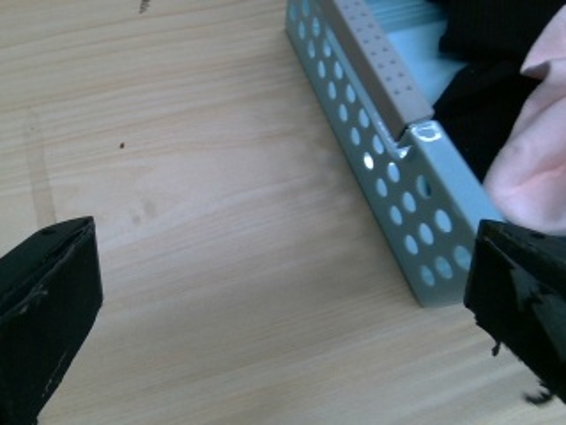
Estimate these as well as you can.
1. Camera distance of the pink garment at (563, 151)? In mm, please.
204
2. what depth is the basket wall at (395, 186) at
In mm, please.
176
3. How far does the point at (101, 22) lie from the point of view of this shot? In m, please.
0.237
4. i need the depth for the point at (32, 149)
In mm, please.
199
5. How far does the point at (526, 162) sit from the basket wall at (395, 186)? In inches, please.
3.1
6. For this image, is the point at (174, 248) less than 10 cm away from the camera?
no
